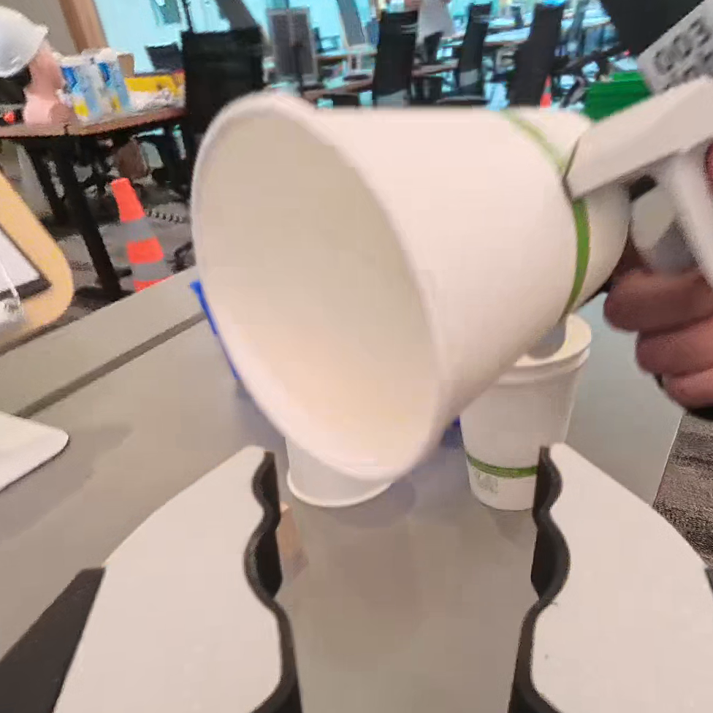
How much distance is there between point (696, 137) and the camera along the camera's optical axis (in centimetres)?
16.8

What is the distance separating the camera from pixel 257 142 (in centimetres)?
14.3

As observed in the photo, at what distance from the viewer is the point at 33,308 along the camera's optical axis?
0.518m

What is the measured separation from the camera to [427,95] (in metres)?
4.855

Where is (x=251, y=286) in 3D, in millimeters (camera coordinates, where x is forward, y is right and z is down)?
(167, -26, -16)

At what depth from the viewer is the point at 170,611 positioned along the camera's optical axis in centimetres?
7.9

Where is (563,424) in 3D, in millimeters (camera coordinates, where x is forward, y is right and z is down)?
(367, 134, 45)

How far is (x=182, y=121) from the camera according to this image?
312.7 cm

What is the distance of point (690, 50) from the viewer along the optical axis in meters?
0.262

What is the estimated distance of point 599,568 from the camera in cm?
8.2

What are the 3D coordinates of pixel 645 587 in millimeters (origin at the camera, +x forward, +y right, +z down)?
(77, 42, 34)

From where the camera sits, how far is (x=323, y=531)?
0.402 m
